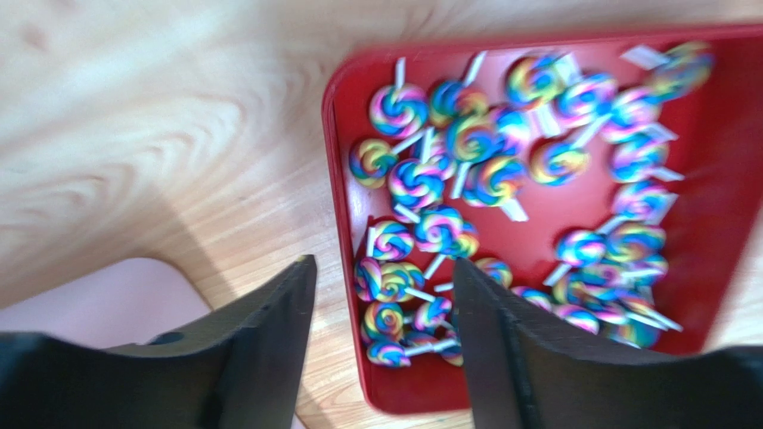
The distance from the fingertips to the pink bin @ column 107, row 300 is 5.4 inches.
